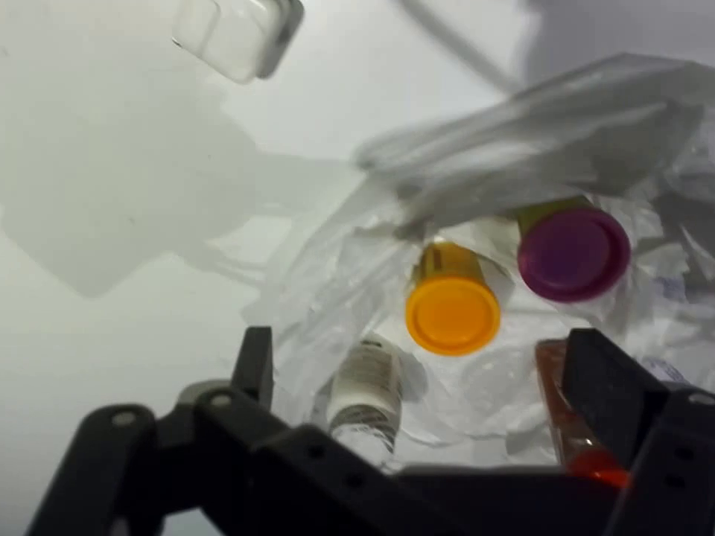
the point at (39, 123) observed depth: 0.32m
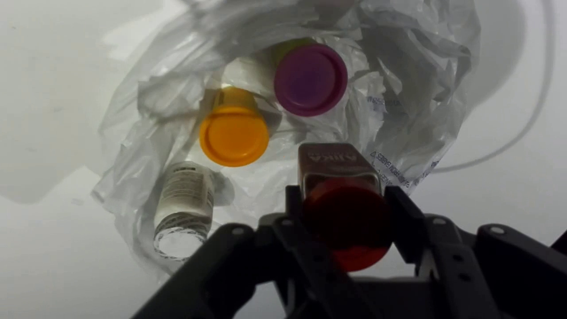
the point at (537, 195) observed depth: 0.40m
